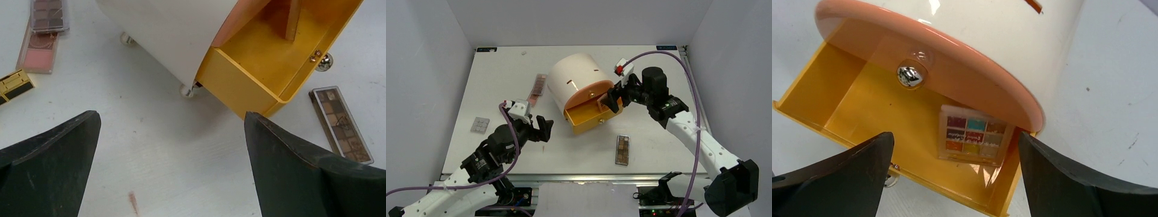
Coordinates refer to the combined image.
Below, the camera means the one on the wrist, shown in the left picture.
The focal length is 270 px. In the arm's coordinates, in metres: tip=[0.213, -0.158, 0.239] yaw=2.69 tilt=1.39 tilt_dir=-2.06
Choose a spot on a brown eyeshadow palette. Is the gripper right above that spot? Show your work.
Brown eyeshadow palette: at (48, 1)
Where the gripper would land: (140, 184)
Gap right in the image ≈ -0.164 m
Gap up in the image ≈ 0.263 m
Image right, in the arm's axes = (cos(yaw), sin(yaw)) = (cos(2.69), sin(2.69)) = (-0.900, 0.436)
Image up, in the arm's axes = (-sin(yaw), cos(yaw)) = (-0.436, -0.900)
Move = gap right × image right + gap up × image up = -0.164 × (-0.900, 0.436) + 0.263 × (-0.436, -0.900) = (0.033, -0.308) m
New position = tip + move = (0.213, -0.158) + (0.033, -0.308) = (0.246, -0.466) m
Distance to move = √(0.033² + (-0.308)²) = 0.310 m
Lined up (within 0.02 m)? 0.310 ≥ 0.02, so no
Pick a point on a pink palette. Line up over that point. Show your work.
Pink palette: at (38, 53)
Where the gripper would land: (140, 184)
Gap right in the image ≈ -0.161 m
Gap up in the image ≈ 0.173 m
Image right, in the arm's axes = (cos(yaw), sin(yaw)) = (cos(2.69), sin(2.69)) = (-0.900, 0.436)
Image up, in the arm's axes = (-sin(yaw), cos(yaw)) = (-0.436, -0.900)
Move = gap right × image right + gap up × image up = -0.161 × (-0.900, 0.436) + 0.173 × (-0.436, -0.900) = (0.069, -0.226) m
New position = tip + move = (0.213, -0.158) + (0.069, -0.226) = (0.282, -0.384) m
Distance to move = √(0.069² + (-0.226)²) = 0.236 m
Lined up to begin with (within 0.02 m)? 0.236 ≥ 0.02, so no
